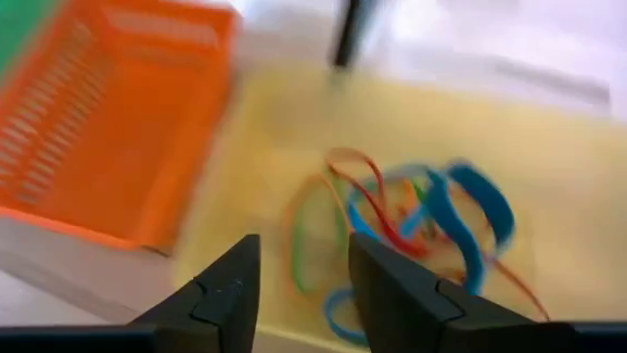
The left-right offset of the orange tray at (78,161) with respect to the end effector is 143 mm left.
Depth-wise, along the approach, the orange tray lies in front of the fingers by 130 mm.
